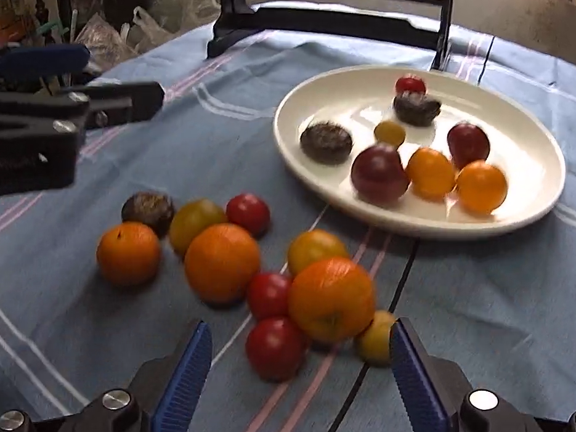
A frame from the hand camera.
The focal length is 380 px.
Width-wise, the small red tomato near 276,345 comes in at 1.2 inches.
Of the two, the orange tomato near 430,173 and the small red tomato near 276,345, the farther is the orange tomato.
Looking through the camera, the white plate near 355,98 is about 14.9 inches away.
